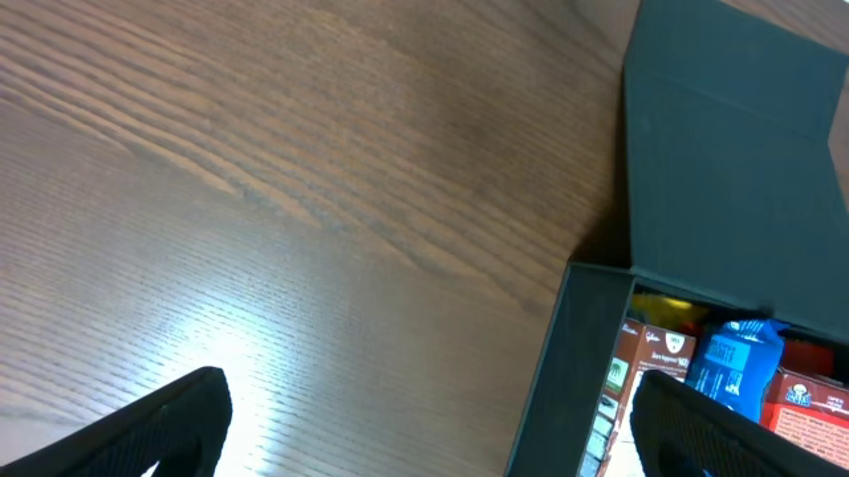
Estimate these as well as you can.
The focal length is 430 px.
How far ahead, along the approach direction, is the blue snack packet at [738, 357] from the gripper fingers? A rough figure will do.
Approx. 14 centimetres.
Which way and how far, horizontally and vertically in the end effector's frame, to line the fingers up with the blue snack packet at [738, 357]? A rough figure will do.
Right: 20 centimetres, then down: 11 centimetres.
